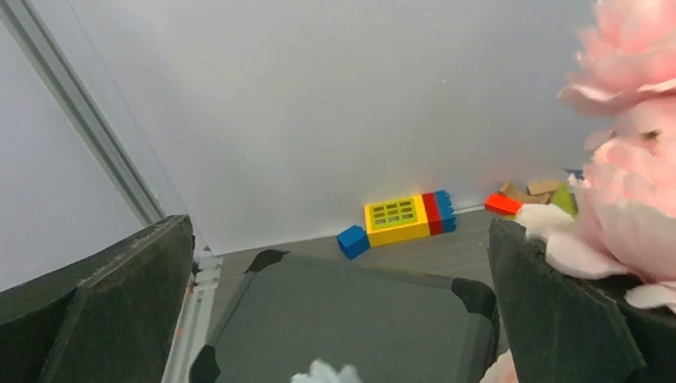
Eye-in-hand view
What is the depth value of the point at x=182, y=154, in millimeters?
772 millimeters
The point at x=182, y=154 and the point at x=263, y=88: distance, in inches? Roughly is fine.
7 inches
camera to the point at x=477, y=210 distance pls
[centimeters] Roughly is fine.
82 centimeters
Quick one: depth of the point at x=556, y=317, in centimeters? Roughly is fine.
10 centimeters
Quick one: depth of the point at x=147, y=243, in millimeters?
119 millimeters
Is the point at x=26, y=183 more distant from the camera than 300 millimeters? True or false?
true
